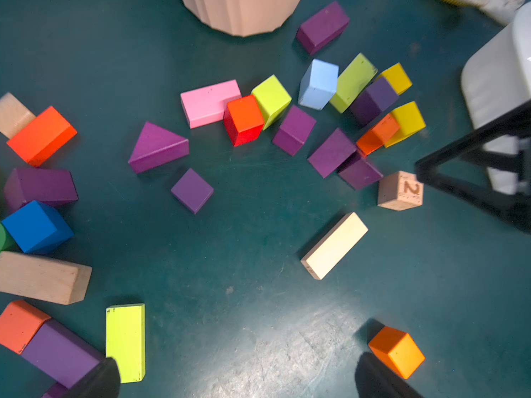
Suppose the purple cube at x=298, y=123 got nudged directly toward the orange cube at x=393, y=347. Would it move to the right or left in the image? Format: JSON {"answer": "right"}
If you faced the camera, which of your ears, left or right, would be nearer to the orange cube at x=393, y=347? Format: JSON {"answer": "left"}
